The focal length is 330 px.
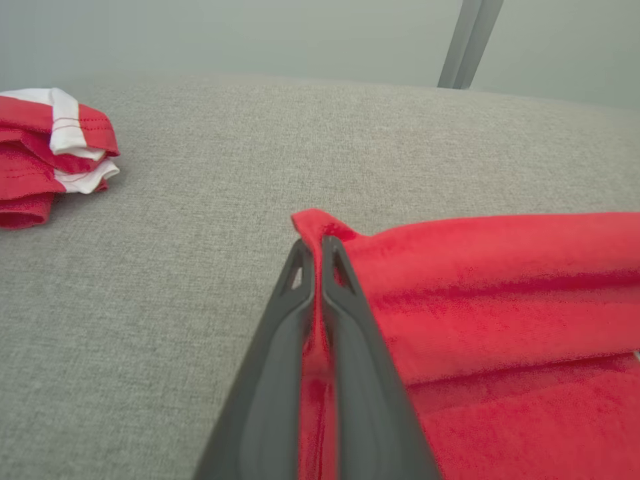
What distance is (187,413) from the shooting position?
11.9 centimetres

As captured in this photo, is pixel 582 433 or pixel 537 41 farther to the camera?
pixel 537 41

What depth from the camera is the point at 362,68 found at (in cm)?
60.1

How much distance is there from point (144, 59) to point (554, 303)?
0.702 m

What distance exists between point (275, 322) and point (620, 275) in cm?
16.5

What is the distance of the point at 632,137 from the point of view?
268 mm

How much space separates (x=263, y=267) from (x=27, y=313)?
10.6 centimetres

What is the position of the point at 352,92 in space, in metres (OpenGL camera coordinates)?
(0.028, 0.130, -0.285)

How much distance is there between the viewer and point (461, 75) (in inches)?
24.31

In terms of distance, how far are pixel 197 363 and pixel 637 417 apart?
0.563ft

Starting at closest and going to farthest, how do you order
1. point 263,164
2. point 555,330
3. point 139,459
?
1. point 139,459
2. point 555,330
3. point 263,164

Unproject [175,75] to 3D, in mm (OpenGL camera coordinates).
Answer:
(-136, 155, -295)

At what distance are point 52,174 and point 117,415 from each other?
132 mm

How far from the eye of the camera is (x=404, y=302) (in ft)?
0.471

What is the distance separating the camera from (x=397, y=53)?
22.91 inches

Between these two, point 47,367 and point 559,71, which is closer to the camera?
point 47,367

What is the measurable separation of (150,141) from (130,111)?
0.054 meters

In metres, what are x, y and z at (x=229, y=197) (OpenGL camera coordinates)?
(-0.053, 0.025, -0.188)

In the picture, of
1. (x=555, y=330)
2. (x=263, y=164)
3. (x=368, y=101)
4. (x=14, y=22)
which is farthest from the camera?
(x=14, y=22)

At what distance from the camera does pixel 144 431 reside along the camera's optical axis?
0.114m

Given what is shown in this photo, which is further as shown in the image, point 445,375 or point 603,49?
point 603,49

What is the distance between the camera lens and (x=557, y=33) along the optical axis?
0.557 meters

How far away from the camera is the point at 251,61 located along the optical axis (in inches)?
22.91
